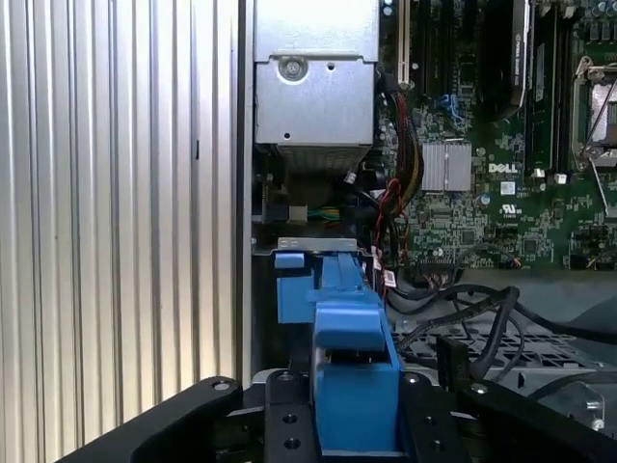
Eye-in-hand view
the disk at pixel (351, 367) distance to camera - 10.7cm
the spot at (361, 439) or the spot at (303, 37) in front - the spot at (361, 439)
measured depth of the spot at (402, 270) - 35.4cm
the spot at (402, 270) distance from the disk at pixel (351, 367) - 25.8cm
the spot at (40, 100) distance from lens - 36.5cm
the spot at (564, 301) or the spot at (251, 128) farther away - the spot at (564, 301)
the spot at (584, 48) z-depth - 33.9cm
